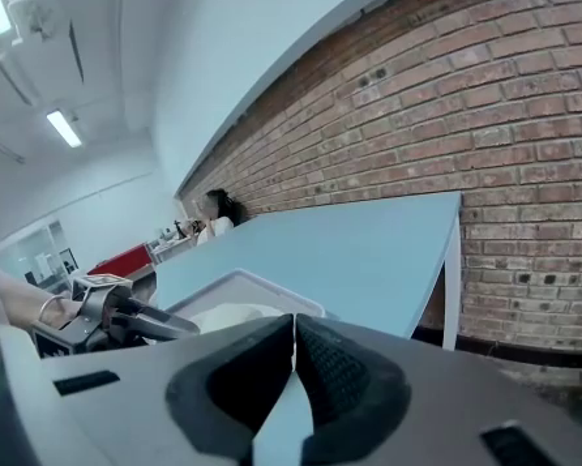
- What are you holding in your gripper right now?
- Nothing that can be seen.
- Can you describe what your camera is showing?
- A tilted wide-angle view of a room shows a pale blue tabletop with a whitish tray on it, a brick wall behind, a dark-haired person in the background and an arm with a gripper-like device at the left.
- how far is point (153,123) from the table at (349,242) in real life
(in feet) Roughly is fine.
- Around 14 feet
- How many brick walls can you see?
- One.
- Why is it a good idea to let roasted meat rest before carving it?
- Resting helps the meat keep more of its juices when it is cut.
